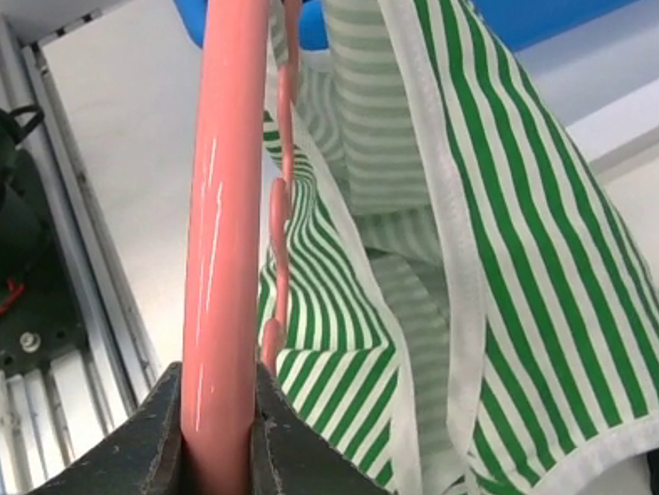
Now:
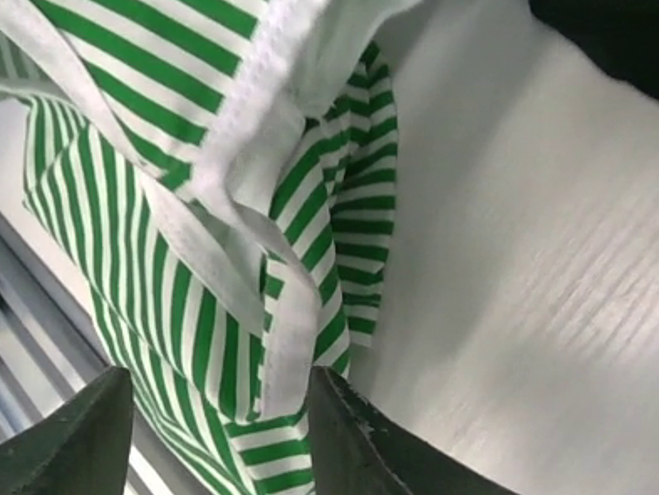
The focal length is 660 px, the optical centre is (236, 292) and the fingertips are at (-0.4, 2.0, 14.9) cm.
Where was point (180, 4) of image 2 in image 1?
[561, 391]
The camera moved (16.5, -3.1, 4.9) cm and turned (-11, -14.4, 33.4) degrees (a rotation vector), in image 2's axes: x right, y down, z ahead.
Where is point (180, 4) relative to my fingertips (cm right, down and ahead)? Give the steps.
Match in image 1: (561, 391)
Lens distortion: small
With the camera's turn undone = (561, 391) rotated by (11, 14.4, -33.4) degrees = (764, -12)
Disparity in x = 764 - 180 = 584 px
Pixels from centre = 764 - 236 = 528 px
Depth = (focal length * move right - pixels from centre * move ahead) / disparity = (660 * 16.5 - 528 * 4.9) / 584 = (10890 - 2587.2) / 584 = 8302.8 / 584 = 14.2 cm
Right of the camera = (x - centre x) * depth / focal length = (180 - 236) * 14.2 / 660 = -1.2 cm
Down from the camera = (y - centre y) * depth / focal length = (4 - 292) * 14.2 / 660 = -6.2 cm
Offset = (right, down, depth) - fingertips = (-1.2, -6.2, 14.2) - (-0.4, 2.0, 14.9) = (-0.8, -8.2, -0.7) cm
Would the fingertips close on that exact spot? no
